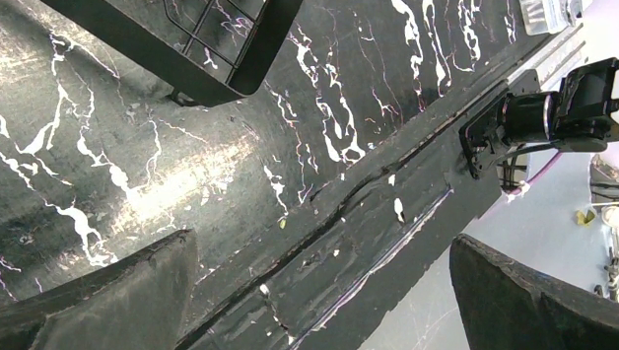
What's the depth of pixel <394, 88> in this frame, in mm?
421 mm
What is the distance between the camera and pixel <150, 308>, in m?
0.111 m
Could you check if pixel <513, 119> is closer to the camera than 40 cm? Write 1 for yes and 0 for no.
0
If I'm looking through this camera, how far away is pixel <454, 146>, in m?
0.491 m
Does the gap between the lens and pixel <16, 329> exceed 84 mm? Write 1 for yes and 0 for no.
0
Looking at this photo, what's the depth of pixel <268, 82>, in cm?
33.3 cm
